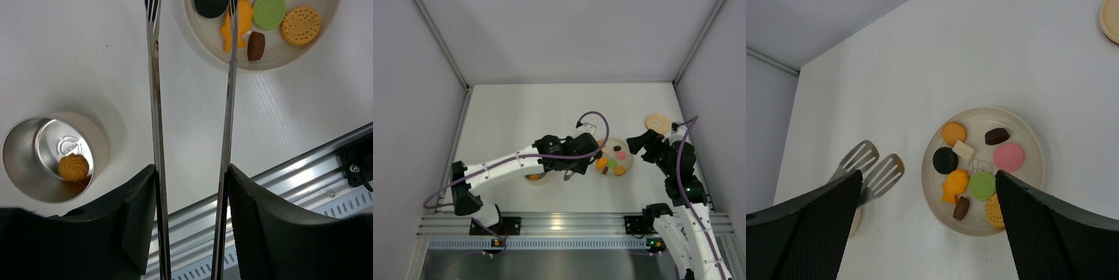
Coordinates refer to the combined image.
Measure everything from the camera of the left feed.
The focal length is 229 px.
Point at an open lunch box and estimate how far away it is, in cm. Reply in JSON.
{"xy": [20, 158], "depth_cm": 30.6}
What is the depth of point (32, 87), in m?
0.319
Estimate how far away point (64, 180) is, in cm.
34.2
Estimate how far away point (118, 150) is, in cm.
34.4
